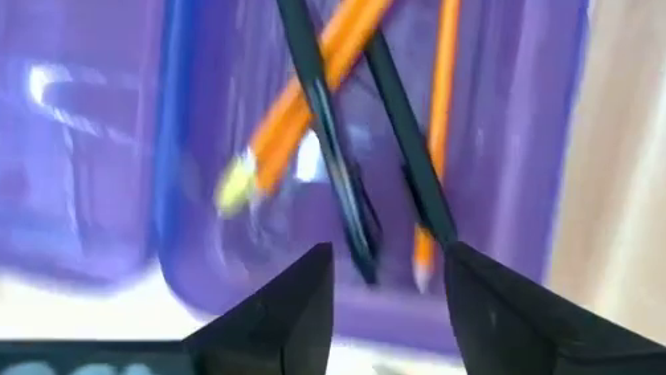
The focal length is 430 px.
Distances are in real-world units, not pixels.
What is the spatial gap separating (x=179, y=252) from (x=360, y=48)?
0.122m

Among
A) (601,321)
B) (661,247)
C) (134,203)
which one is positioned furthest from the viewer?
(134,203)

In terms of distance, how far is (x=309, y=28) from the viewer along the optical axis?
167 millimetres

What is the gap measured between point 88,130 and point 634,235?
24.7 cm

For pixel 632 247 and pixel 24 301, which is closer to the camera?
pixel 632 247

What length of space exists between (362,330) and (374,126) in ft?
0.297

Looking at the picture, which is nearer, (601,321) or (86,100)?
(601,321)

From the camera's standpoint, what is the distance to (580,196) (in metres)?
0.174

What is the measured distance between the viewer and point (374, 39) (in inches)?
6.84

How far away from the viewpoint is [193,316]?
0.204 m

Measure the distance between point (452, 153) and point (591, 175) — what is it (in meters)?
0.058

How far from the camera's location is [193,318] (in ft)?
0.669

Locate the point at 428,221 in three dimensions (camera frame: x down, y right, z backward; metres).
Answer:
(0.014, 0.039, -0.174)

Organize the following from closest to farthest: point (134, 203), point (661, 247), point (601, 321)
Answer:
point (601, 321) < point (661, 247) < point (134, 203)

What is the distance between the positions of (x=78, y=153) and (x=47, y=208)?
0.105 feet

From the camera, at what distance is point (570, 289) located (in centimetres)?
17.7

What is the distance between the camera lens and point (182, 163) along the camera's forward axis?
0.193 m

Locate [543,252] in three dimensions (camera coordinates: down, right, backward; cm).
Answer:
(2.8, 9.0, -17.8)

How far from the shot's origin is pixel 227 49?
0.190 m

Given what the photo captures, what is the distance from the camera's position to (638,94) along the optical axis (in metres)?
0.168

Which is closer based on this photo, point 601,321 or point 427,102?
point 601,321

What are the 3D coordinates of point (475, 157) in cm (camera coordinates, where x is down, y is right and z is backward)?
(-1.3, 6.0, -17.8)

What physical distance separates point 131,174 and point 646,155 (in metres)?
0.225
